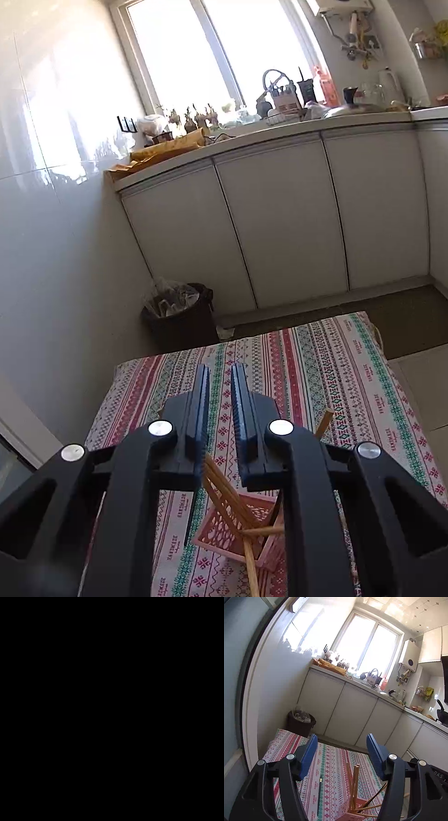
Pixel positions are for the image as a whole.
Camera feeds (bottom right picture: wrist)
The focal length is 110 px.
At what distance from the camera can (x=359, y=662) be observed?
64.56 inches

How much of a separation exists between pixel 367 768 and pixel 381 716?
0.751m

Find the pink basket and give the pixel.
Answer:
[351, 811]

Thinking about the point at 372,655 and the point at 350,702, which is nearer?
the point at 350,702

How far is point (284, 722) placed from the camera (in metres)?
0.901

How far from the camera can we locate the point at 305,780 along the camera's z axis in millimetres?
342

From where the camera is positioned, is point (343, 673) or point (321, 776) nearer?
point (321, 776)

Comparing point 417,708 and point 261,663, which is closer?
point 261,663

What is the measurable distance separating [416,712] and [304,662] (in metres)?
1.193

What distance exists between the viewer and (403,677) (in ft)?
4.886

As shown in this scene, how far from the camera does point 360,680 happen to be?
1.547m

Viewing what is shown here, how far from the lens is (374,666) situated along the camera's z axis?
1.652 m

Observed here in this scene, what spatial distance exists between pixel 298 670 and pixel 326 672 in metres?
0.336

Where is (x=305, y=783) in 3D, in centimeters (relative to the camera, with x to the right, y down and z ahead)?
(-12.4, 28.9, 32.7)

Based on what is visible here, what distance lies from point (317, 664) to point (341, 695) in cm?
41.1

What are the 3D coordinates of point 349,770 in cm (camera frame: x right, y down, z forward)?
(6.6, 31.8, 48.6)

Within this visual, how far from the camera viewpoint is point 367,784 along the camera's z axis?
42.4cm

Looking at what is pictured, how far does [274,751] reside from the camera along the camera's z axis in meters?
0.400
